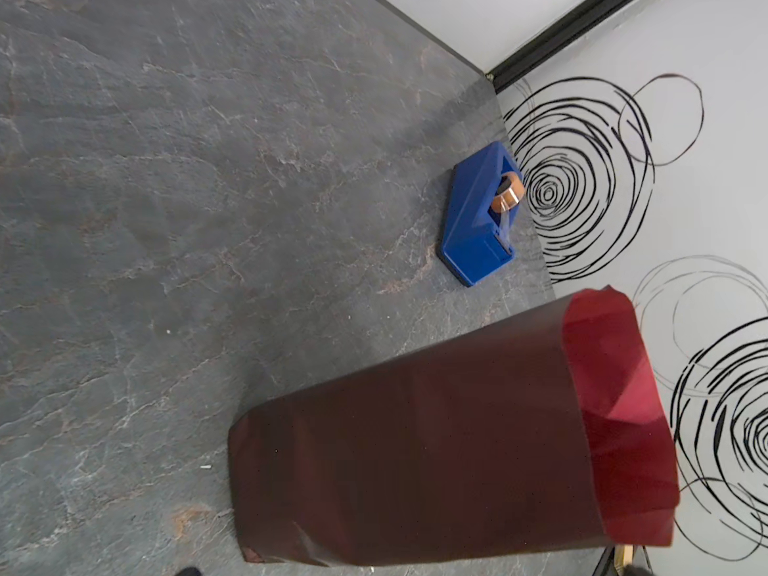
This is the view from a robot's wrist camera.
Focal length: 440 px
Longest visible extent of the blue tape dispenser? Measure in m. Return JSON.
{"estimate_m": 0.16}
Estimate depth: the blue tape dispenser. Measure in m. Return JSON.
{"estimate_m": 0.47}
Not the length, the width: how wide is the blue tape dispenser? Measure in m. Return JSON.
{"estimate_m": 0.08}
